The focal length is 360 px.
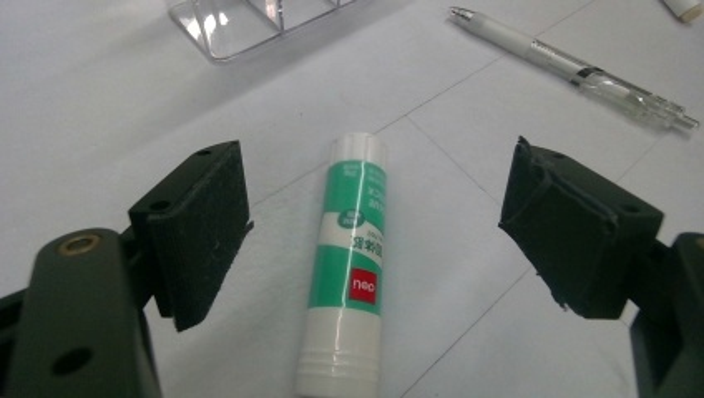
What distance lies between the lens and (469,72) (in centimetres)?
20.6

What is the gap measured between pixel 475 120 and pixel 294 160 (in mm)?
97

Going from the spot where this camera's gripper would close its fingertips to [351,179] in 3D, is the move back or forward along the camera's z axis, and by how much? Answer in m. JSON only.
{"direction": "forward", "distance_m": 0.029}

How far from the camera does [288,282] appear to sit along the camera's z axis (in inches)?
5.51

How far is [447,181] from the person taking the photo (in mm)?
169

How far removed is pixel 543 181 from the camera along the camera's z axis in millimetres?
86

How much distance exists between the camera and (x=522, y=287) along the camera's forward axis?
0.147m

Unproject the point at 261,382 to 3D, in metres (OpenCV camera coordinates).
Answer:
(-0.031, 0.063, 0.123)

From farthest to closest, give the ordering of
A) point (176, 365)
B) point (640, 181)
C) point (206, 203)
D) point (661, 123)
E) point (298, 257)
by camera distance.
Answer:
1. point (661, 123)
2. point (640, 181)
3. point (298, 257)
4. point (176, 365)
5. point (206, 203)

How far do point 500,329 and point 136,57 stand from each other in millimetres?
219

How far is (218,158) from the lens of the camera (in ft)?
0.304

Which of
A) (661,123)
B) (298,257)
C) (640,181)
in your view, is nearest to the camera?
(298,257)

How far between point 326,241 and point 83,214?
10.3 cm

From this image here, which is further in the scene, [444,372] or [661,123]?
[661,123]

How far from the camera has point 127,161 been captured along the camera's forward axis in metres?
0.159

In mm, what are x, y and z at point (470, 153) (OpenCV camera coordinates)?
(59, -23, 178)

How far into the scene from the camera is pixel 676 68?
223 millimetres

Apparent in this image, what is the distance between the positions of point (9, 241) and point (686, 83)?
355 millimetres

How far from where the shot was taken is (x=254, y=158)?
0.166 metres

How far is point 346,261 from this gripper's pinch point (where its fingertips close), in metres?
0.029

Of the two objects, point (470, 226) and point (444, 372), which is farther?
point (470, 226)

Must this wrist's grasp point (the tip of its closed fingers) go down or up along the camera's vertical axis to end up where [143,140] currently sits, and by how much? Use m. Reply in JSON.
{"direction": "up", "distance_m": 0.023}

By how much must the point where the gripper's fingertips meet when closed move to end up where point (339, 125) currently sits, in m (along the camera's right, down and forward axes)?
(-0.011, -0.032, 0.072)

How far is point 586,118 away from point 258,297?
0.634 ft

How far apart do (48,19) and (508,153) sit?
0.845 feet

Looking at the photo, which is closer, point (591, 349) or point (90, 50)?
point (591, 349)

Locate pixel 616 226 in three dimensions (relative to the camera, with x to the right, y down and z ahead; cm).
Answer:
(5.1, 0.5, 6.9)
